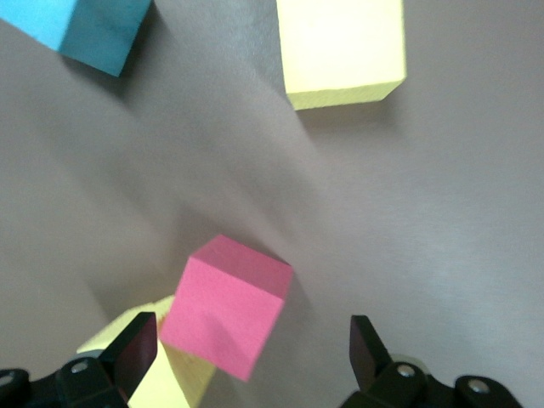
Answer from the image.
How far is the red block located at (226, 302) displaced sideways from the gripper fingers? -> 0.7 inches to the left
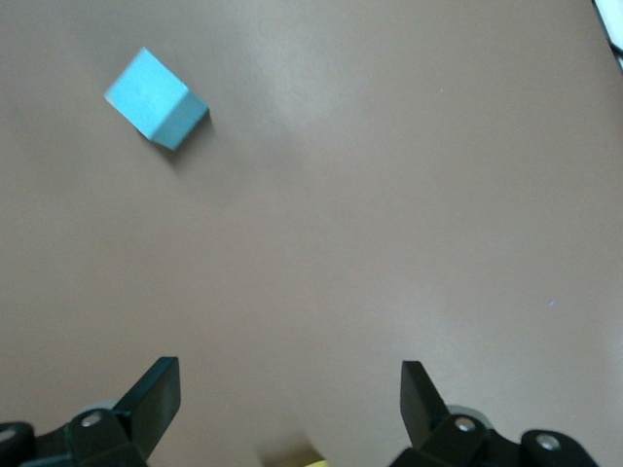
How far is the lone light blue block located at (154, 100) displaced sideways from the gripper fingers? -> 5.5 inches to the left
